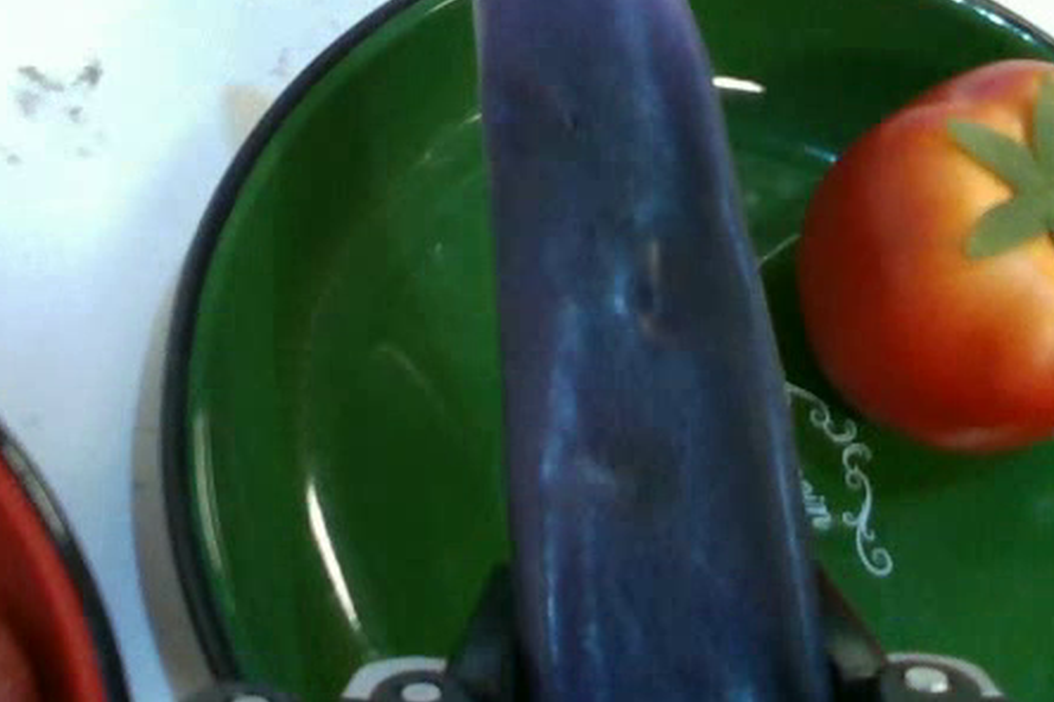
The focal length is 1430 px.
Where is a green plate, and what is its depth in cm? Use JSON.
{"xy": [331, 454], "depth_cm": 28.7}
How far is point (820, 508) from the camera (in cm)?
29.5
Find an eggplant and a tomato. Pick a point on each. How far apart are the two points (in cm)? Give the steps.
Eggplant: pixel (663, 565), depth ≈ 15.3 cm
Tomato: pixel (981, 328), depth ≈ 25.0 cm
Offset in the image plane ≈ 7.9 cm
Depth offset = 25.0 − 15.3 = 9.7 cm
Distance = √(offset in the image plane² + depth offset²) = √(7.9² + 9.7²) = 12.5 cm
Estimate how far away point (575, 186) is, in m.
0.17
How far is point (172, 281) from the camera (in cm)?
29.8
